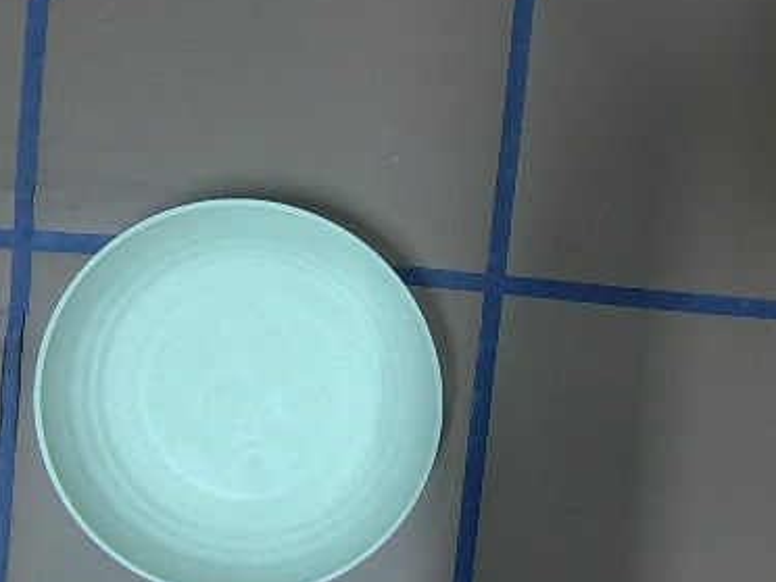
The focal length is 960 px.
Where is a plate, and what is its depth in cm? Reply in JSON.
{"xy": [238, 374], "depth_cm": 50.0}
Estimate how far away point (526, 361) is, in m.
0.51
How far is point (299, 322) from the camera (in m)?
0.50
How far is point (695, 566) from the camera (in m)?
0.52
